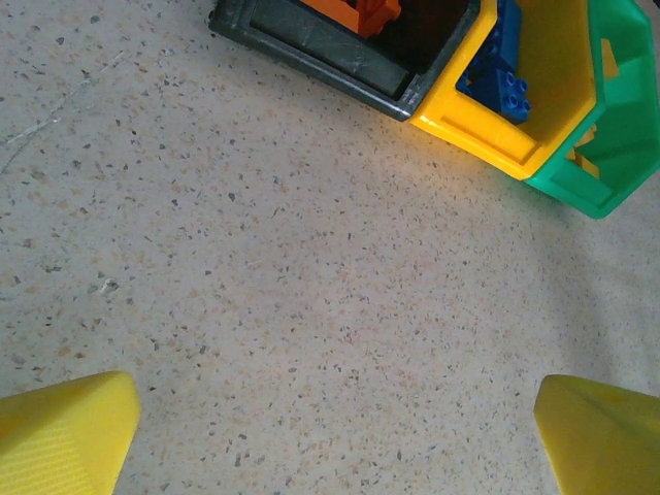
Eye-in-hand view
- How distant is the green bin located at <619, 113> from pixel <205, 18>?
[A] 36.1 cm
[B] 73.8 cm
- A
- How distant is pixel <86, 37> from pixel <536, 327>?
[A] 9.1 cm
[B] 70.4 cm
[C] 18.0 cm
[D] 35.6 cm
- D
- How distant is pixel <328, 340> from pixel <20, 395>?
[A] 26.2 cm
[B] 15.5 cm
- B
- How distant is pixel <500, 124> from pixel <165, 395>?
[A] 10.5 cm
[B] 16.1 cm
[C] 24.9 cm
- C
- In this picture, how far from the camera is the green bin located at <619, 113>?
[A] 99.5 cm
[B] 59.8 cm
[C] 36.0 cm
- C
- Which has more distance from the camera: pixel <20, 395> or pixel <536, 327>?
[A] pixel <20, 395>
[B] pixel <536, 327>
- B
